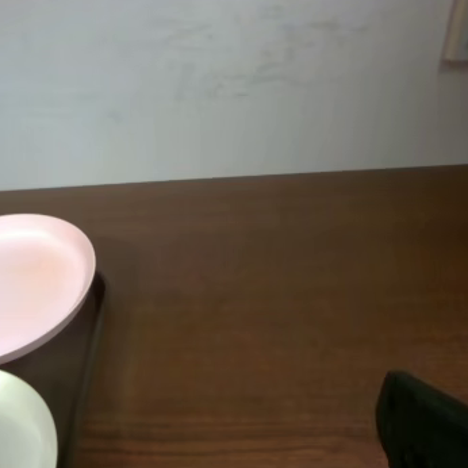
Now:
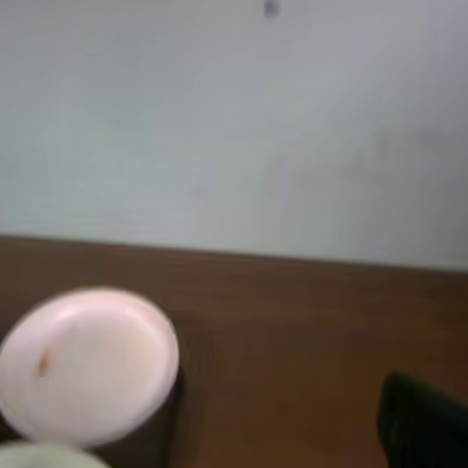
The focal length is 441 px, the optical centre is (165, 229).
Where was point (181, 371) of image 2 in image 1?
[102, 284]
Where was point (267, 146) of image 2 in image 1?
[171, 54]
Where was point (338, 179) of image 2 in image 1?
[249, 82]
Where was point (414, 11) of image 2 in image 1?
out of view
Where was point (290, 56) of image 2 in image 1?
out of view
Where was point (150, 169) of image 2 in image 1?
[51, 95]
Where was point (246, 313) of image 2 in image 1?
[171, 226]
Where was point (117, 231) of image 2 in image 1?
[25, 174]
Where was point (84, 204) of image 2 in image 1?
out of view
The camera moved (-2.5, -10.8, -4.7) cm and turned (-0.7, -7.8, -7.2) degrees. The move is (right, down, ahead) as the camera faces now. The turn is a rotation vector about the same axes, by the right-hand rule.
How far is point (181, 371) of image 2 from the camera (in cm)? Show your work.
Match in image 1: (102, 284)
Lens distortion: small
Corrected for the turn = (102, 284) rotated by (0.7, 7.8, 7.2) degrees = (156, 273)
Parallax in y = 273 - 371 = -98 px
Pixels from centre = 273 - 229 = 44 px
Depth = (focal length * move down - pixels from centre * move ahead) / parallax = (441 * (-10.8) - 44 * (-4.7)) / (-98) = (-4762.8 - (-206.8)) / (-98) = -4556 / (-98) = 46.5 cm
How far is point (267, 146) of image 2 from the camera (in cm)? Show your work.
Match in image 1: (171, 54)
Lens distortion: small
Corrected for the turn = (171, 54) rotated by (0.7, 7.8, 7.2) degrees = (254, 51)
Parallax in y = 51 - 146 = -95 px
Pixels from centre = 51 - 229 = -178 px
Depth = (focal length * move down - pixels from centre * move ahead) / parallax = (441 * (-10.8) - (-178) * (-4.7)) / (-95) = (-4762.8 - 836.6) / (-95) = -5599.4 / (-95) = 58.9 cm
